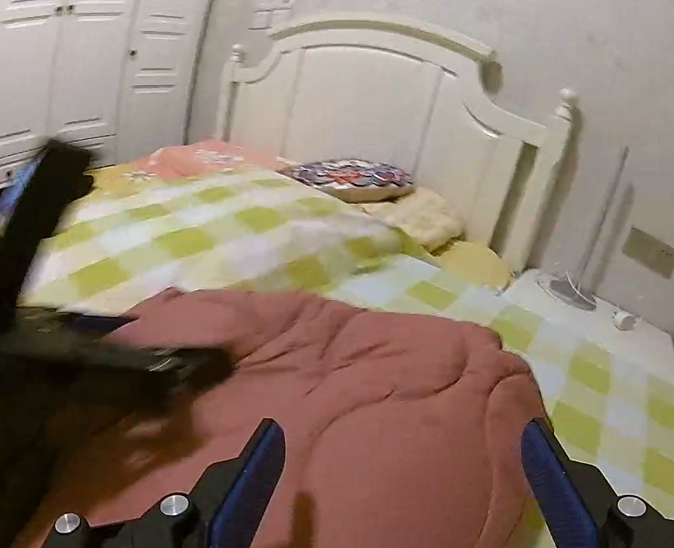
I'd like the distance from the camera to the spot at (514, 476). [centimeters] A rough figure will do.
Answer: 14 cm
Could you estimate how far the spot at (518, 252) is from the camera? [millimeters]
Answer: 1022 mm
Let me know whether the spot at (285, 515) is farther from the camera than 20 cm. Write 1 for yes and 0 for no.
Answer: 0
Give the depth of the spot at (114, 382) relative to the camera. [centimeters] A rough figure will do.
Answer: 12 cm
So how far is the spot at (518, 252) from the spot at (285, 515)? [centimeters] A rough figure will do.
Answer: 105 cm
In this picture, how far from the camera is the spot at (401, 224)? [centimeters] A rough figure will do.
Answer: 95 cm
